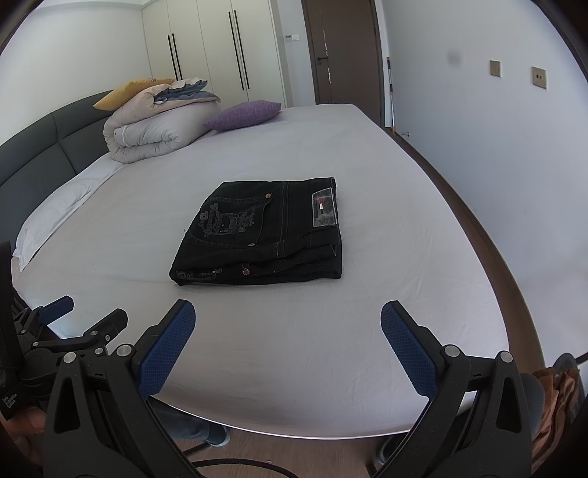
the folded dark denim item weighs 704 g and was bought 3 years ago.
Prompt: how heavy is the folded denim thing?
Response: it weighs 704 g.

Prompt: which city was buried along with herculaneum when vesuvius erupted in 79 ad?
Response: pompeii was buried in that eruption too.

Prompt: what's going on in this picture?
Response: a gripper with blue pads is facing a bed with a white sheet, where a folded black denim item lies in the middle and bedding is piled at the back.

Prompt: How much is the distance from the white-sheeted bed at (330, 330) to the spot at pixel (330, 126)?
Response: 83.5 centimeters

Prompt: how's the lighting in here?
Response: fairly bright and even

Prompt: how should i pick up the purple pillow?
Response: pinch it gently by one end and lift it slowly so it doesn't slip.

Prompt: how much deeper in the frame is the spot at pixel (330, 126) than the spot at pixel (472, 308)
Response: 65.1 centimeters

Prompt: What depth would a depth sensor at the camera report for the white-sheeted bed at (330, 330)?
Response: 21.8 centimeters

